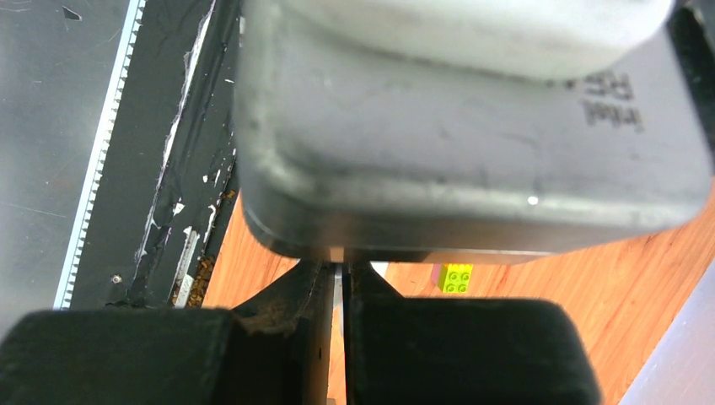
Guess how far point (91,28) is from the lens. 0.326 m
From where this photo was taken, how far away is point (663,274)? 0.549 m
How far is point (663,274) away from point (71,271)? 0.796 m
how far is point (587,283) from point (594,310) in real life 0.055 m
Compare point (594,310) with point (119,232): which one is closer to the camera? point (119,232)
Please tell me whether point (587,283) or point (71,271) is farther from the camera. point (587,283)
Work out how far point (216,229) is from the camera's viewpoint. 0.405 m
